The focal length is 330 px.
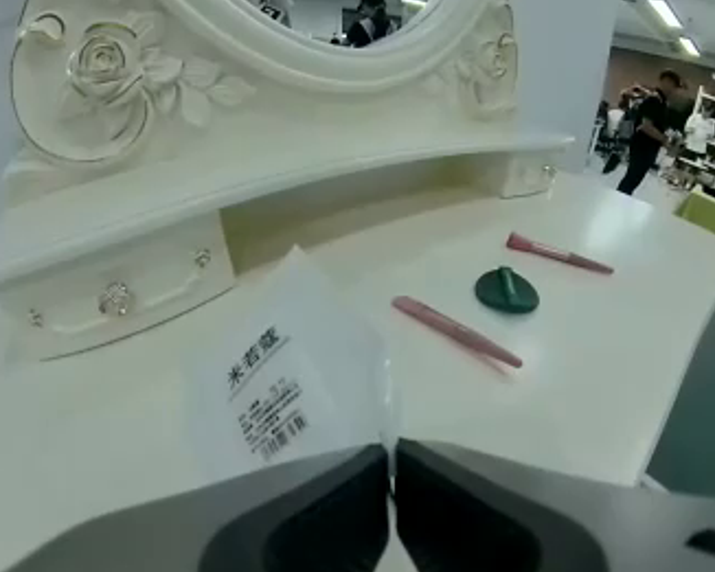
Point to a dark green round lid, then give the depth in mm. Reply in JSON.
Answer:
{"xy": [505, 294], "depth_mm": 251}

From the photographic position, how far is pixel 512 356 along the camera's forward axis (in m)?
0.203

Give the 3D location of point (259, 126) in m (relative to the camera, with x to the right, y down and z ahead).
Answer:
(-0.103, -0.166, 0.320)

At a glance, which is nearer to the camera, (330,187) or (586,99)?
(330,187)

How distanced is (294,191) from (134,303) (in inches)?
8.56

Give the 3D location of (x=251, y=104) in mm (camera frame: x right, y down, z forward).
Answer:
(-110, -184, 306)

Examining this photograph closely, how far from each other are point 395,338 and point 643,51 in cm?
694.3

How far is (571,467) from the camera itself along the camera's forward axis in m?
0.146

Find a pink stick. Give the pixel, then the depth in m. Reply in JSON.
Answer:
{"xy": [455, 334], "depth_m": 0.230}

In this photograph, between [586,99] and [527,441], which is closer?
[527,441]

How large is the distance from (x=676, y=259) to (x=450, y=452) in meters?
0.454

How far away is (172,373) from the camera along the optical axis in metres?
0.207

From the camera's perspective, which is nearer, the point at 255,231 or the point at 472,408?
the point at 472,408

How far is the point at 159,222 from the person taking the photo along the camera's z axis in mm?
199

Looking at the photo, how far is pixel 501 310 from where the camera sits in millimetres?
251

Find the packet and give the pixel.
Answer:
(277, 386)

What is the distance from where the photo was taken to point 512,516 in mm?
59

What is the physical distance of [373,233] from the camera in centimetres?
36.1

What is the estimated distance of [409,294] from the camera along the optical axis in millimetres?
273

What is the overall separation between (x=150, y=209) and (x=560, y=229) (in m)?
0.436
